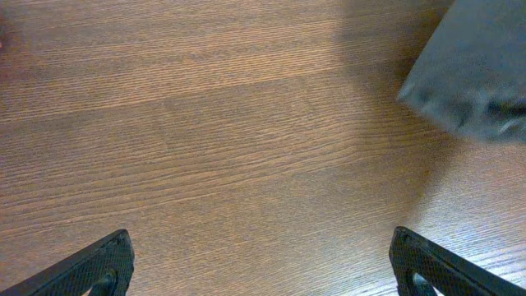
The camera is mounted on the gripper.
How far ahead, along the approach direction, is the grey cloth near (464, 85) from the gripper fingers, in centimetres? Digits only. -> 15.6
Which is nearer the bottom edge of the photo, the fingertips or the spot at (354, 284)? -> the spot at (354, 284)
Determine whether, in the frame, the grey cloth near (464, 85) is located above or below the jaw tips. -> above
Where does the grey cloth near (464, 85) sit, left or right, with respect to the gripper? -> right
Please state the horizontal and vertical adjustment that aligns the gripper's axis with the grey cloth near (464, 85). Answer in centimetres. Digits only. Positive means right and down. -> 17.2, -2.1
